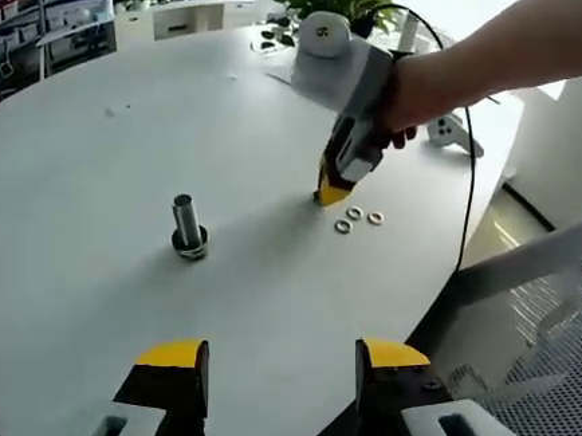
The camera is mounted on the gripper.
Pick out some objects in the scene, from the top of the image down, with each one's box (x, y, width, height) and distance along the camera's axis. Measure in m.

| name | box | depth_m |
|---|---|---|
| white cabinet | [223, 1, 33, 29] | 2.773 |
| white cabinet | [114, 11, 40, 40] | 2.184 |
| white game controller | [426, 113, 58, 45] | 0.469 |

